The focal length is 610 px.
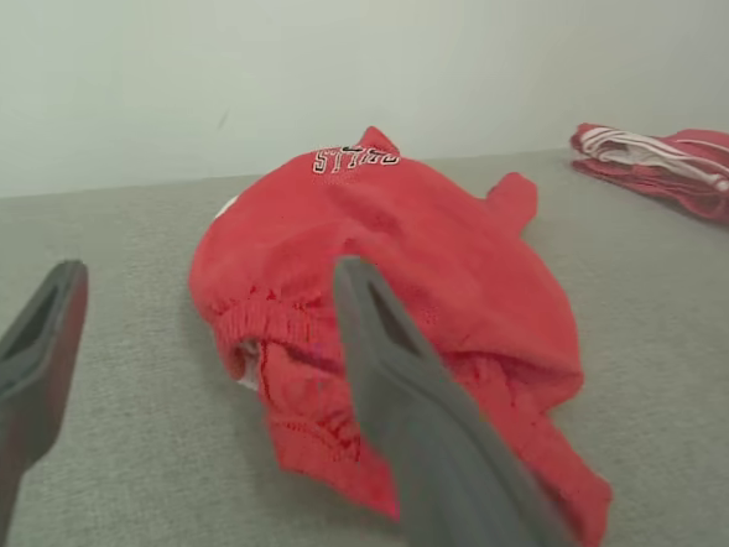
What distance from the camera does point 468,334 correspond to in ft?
0.84

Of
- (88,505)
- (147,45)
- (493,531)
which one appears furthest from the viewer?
(147,45)

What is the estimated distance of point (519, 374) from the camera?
27.2 centimetres

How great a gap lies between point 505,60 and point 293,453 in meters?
0.65

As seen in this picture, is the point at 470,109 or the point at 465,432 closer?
the point at 465,432

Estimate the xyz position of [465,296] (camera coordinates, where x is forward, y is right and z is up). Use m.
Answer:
(0.269, 0.040, -0.009)

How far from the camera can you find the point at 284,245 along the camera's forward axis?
0.833 ft

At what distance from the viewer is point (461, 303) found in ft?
0.86

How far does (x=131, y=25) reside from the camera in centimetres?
51.7

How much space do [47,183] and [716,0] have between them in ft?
2.79

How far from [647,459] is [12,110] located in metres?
0.53

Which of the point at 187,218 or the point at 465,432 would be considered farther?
the point at 187,218

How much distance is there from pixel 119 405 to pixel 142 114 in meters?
0.41

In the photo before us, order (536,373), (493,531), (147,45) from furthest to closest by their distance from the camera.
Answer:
(147,45), (536,373), (493,531)

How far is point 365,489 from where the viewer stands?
0.20 metres

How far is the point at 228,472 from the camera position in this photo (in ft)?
0.72

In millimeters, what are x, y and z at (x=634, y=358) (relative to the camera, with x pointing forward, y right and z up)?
(333, 127, -41)

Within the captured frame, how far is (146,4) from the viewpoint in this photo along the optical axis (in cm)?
51.5

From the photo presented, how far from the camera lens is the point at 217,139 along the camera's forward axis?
0.61 m

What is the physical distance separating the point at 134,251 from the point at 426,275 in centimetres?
16.9

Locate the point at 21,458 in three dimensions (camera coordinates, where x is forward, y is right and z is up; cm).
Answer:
(7.1, -4.5, -2.5)

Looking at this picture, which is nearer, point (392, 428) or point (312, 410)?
point (392, 428)
